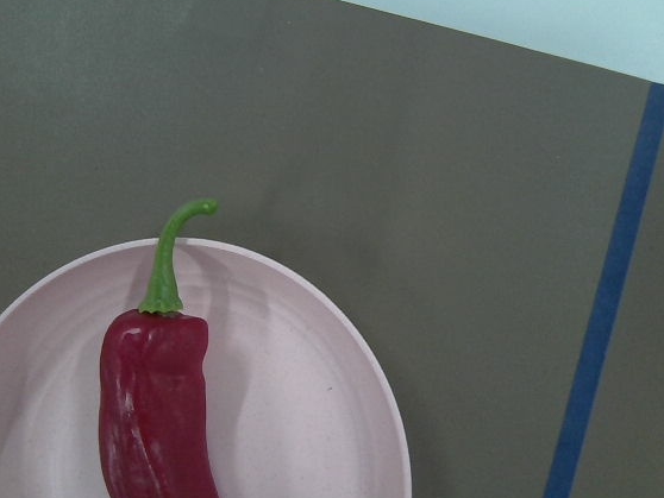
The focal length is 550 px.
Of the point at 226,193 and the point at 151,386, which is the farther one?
the point at 226,193

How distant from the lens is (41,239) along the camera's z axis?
0.270 meters

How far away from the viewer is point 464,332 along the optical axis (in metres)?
0.249

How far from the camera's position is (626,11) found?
14.19 inches

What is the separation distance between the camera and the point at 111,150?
0.894 feet

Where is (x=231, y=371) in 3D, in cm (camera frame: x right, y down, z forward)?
(-4.5, 5.5, 24.9)

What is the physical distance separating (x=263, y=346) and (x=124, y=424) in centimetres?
6.6

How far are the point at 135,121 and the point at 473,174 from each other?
0.548 ft

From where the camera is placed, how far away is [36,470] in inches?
9.87

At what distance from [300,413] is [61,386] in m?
0.112

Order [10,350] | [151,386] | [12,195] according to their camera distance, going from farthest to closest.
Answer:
[12,195], [10,350], [151,386]

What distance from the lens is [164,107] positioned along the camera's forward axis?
273 mm

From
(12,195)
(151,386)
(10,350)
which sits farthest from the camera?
(12,195)

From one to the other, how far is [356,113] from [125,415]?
0.167 meters

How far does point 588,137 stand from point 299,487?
20.4 cm

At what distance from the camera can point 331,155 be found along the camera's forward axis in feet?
0.865

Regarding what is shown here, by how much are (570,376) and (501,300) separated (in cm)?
4.3

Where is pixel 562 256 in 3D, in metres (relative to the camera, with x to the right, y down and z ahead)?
(0.103, 0.003, 0.250)

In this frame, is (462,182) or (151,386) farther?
(462,182)

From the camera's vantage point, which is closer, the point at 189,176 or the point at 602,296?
the point at 602,296

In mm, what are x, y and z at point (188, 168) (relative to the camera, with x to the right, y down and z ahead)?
(-70, -40, 268)

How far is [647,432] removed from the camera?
0.238 meters

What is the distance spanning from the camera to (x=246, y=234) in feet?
0.860
